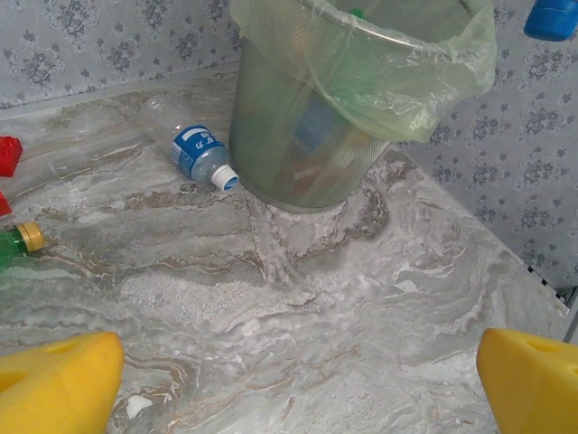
Should someone behind the camera, looking the same way, grab the yellow cap at 33,237 with their left or right hand if they want to reach across their body?
Right.
If this photo were flipped vertically, which side would the yellow cap at 33,237 be on, right or left?
Left.
